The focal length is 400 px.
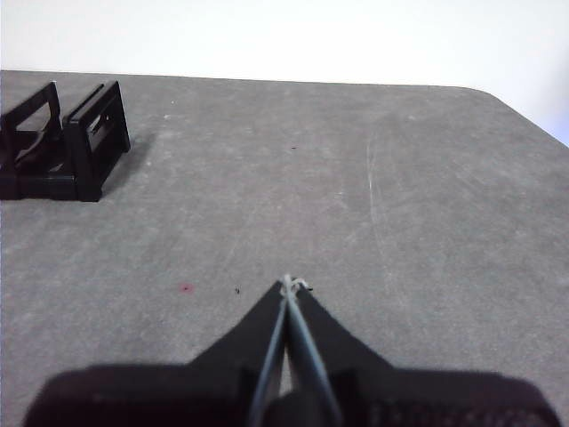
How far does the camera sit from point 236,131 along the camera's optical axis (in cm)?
52.5

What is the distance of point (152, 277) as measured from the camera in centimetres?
29.1

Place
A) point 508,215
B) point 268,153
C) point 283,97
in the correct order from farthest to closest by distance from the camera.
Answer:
point 283,97, point 268,153, point 508,215

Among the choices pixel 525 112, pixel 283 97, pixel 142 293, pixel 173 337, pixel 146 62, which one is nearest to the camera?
pixel 173 337

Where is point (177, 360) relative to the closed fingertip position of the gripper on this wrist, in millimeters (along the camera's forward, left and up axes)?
(103, 67, -61)

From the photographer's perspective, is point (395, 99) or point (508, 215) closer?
point (508, 215)

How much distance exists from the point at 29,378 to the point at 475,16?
29.76 inches

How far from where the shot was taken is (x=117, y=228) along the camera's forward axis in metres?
0.338

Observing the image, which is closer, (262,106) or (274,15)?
(262,106)

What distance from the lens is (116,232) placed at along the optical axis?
1.091 feet

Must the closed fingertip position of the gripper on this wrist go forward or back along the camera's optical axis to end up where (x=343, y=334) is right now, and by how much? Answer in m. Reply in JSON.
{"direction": "back", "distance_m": 0.040}

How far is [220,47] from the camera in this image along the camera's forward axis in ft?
2.234

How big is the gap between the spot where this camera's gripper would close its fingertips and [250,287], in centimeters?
16.0

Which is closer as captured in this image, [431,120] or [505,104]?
[431,120]

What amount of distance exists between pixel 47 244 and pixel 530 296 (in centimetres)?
36.9

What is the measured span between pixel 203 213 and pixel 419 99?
1.542 ft

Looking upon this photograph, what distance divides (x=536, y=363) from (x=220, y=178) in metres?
0.311

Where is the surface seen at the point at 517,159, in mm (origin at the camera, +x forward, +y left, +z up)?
(493, -277, 64)

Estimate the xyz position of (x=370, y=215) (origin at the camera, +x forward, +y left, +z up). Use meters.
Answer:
(0.375, -0.074, -0.003)

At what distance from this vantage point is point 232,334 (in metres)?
0.092

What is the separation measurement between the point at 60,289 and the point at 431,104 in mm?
588

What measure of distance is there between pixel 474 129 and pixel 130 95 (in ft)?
1.668

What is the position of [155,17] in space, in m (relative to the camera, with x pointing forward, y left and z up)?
(0.652, 0.221, 0.316)

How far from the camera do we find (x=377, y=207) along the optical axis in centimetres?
38.8

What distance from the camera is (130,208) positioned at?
1.191 ft

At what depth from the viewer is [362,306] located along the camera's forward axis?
0.281 metres

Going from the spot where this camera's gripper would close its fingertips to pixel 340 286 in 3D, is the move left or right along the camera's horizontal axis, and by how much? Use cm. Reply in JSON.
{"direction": "right", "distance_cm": 3.6}
